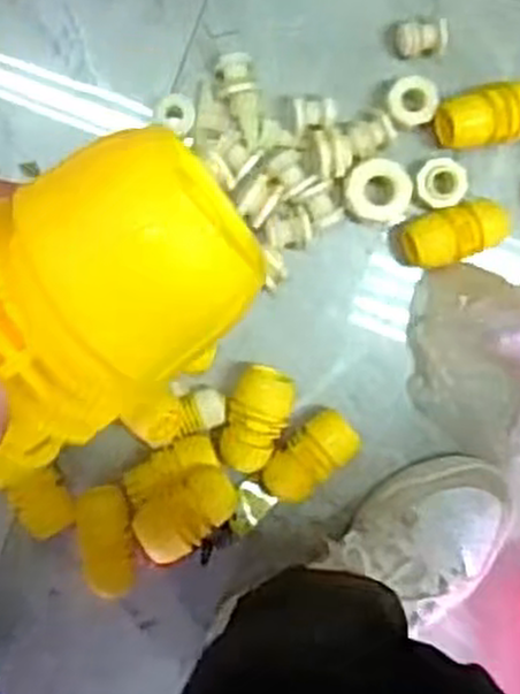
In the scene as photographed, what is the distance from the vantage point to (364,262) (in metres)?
0.730

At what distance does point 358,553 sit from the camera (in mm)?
654

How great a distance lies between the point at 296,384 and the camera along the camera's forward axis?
0.727 meters

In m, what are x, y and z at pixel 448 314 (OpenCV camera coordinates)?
(0.150, -0.029, 0.725)

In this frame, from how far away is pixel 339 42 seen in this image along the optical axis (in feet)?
2.352

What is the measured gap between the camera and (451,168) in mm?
707

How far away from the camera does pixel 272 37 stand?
28.02 inches

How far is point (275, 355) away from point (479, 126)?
243 millimetres

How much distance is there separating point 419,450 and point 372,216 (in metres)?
0.195

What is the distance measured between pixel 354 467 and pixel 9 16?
47.1cm

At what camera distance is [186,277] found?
14.0 cm

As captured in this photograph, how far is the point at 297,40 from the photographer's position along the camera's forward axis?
28.14 inches

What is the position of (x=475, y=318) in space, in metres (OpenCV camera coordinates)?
(0.172, -0.026, 0.726)

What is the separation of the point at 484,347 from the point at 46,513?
375mm

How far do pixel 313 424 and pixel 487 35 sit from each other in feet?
1.143

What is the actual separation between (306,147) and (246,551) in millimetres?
331

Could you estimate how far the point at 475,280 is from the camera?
71.8 centimetres

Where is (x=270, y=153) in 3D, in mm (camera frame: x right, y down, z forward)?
(9, -158, 700)
